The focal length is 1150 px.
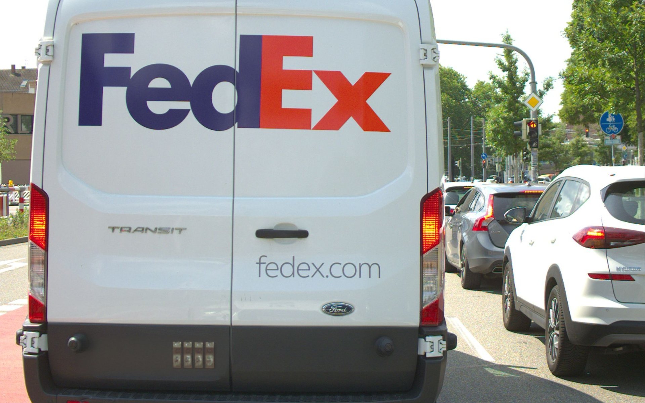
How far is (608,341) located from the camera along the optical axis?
8140mm

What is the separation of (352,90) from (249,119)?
1.59 ft

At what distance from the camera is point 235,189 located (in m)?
5.18

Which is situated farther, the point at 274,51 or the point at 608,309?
the point at 608,309

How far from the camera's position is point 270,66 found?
520 centimetres

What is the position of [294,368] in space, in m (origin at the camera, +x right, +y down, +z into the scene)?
(-0.12, 0.75, 5.10)

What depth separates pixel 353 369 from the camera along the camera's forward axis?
5118 millimetres

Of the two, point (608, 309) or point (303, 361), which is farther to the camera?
point (608, 309)

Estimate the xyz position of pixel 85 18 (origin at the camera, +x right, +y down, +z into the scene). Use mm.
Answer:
(-1071, -809, 5253)

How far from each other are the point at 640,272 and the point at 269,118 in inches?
154

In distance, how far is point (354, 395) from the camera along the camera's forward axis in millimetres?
5124

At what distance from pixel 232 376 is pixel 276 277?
1.56ft

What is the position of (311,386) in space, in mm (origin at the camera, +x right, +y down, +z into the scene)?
(-39, 830, 5095)

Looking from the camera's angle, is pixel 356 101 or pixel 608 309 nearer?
pixel 356 101

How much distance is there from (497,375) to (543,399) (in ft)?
3.34

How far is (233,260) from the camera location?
17.0 feet

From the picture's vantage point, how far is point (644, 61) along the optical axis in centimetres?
1984

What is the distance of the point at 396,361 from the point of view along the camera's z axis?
510cm

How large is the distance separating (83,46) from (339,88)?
121 centimetres

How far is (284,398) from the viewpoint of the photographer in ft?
16.7

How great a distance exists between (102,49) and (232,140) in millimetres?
737
